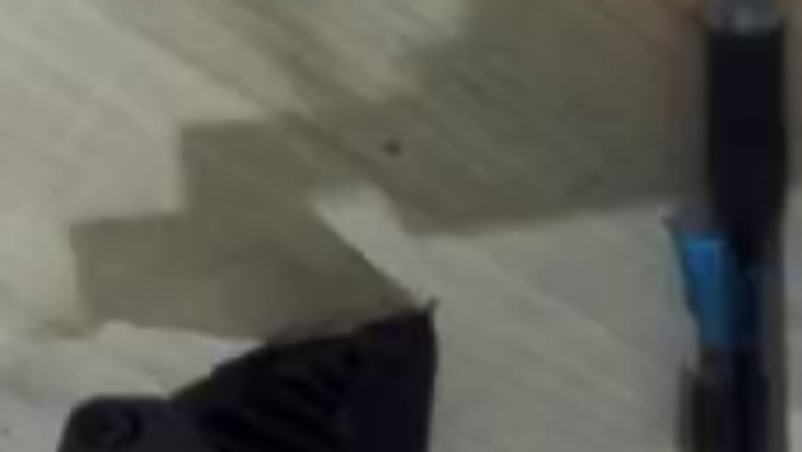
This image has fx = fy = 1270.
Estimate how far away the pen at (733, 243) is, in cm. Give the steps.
True span: about 1.6 cm
Endpoints: (674, 243), (782, 243)
Span in pixels = 782 - 674 = 108 px
Distance = focal length * true span / span in pixels = 1270 * 1.6 / 108 = 18.8 cm
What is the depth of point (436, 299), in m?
0.20
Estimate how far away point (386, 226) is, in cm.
19.1
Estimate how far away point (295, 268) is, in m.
0.19
